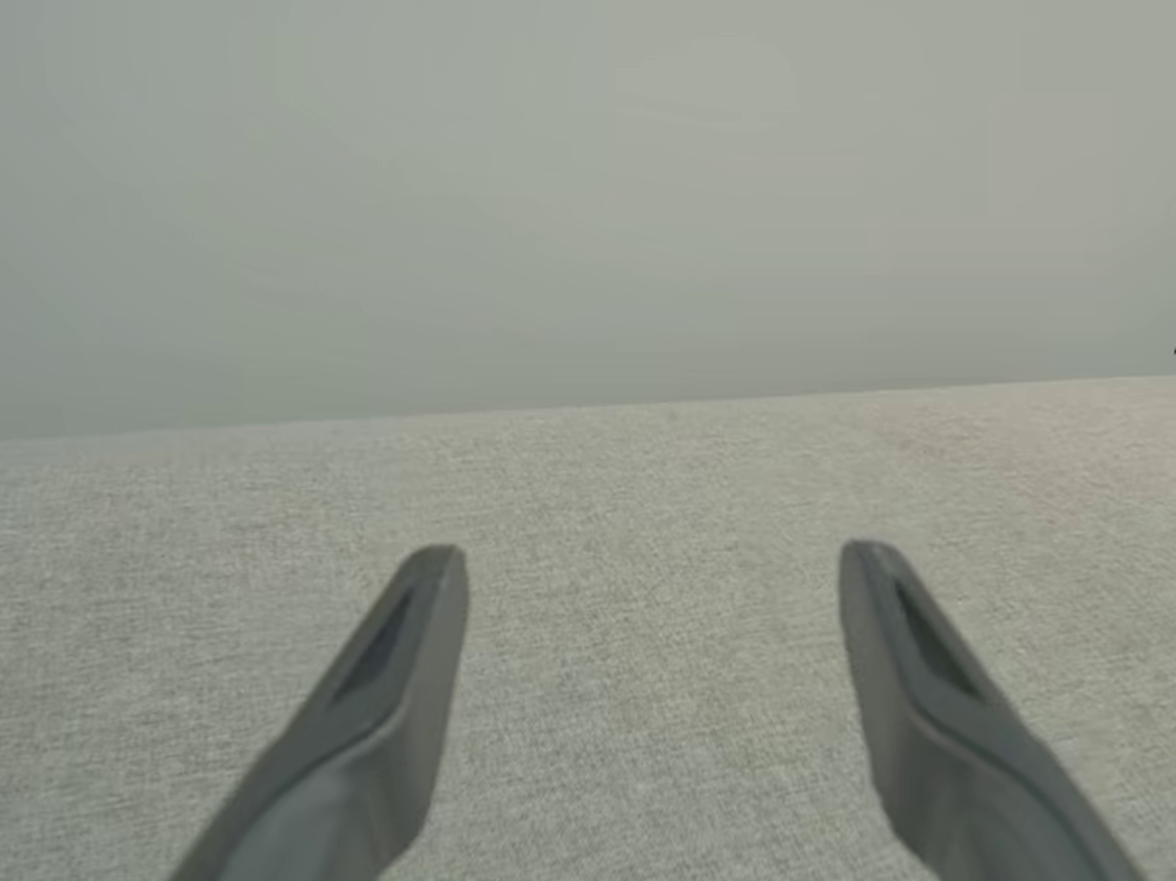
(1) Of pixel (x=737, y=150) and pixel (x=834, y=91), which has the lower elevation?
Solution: Pixel (x=737, y=150)
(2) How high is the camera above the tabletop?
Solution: 16.8 centimeters
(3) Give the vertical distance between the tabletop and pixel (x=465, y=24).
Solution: 9.8 centimeters
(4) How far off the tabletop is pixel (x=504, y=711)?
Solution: 0.0 centimeters
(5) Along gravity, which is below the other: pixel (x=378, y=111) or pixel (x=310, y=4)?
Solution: Pixel (x=378, y=111)
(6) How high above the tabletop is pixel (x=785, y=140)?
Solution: 5.4 centimeters
